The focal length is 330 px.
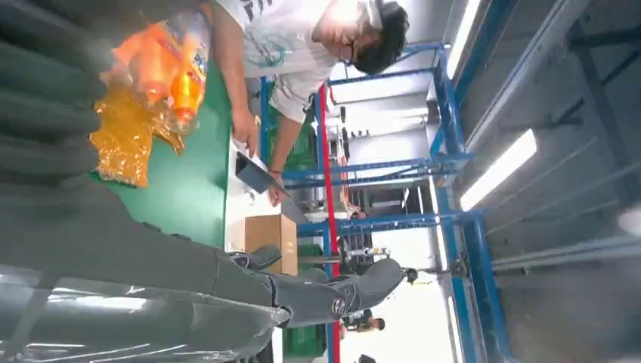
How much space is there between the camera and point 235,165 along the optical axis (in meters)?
1.056
